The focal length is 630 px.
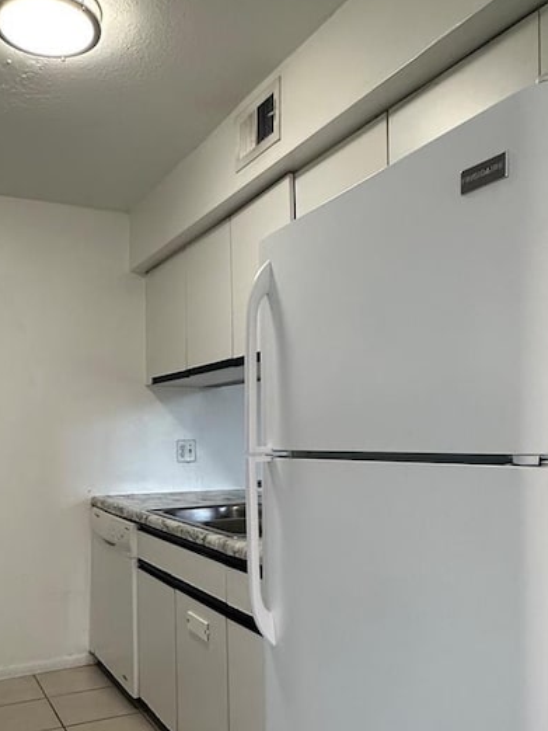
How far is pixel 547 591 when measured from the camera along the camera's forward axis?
791 mm

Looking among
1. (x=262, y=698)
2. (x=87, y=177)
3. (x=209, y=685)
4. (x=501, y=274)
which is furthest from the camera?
(x=87, y=177)

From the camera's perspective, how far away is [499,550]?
2.74ft

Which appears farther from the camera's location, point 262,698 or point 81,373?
point 81,373

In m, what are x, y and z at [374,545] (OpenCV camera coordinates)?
(0.17, 0.30, 1.03)

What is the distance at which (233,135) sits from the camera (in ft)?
7.87

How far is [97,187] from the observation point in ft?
9.94

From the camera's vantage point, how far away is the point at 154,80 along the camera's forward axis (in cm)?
219

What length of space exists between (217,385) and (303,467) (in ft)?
7.01

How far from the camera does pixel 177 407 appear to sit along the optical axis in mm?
3376

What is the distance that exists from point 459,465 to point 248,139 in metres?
1.68

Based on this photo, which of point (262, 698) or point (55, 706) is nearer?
point (262, 698)

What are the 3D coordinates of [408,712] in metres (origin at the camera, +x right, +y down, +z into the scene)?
(0.21, 0.54, 0.94)

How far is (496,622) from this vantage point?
83 cm

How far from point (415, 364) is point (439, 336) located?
60 millimetres

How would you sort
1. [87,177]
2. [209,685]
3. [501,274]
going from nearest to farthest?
[501,274]
[209,685]
[87,177]

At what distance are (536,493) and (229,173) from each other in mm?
1877

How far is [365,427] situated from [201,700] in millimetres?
1361

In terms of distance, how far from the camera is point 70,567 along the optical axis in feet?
9.78

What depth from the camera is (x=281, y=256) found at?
135 cm

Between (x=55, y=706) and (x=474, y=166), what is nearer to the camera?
(x=474, y=166)

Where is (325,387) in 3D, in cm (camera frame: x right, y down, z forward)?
(9, 5, 118)

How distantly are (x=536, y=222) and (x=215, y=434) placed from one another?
2713mm
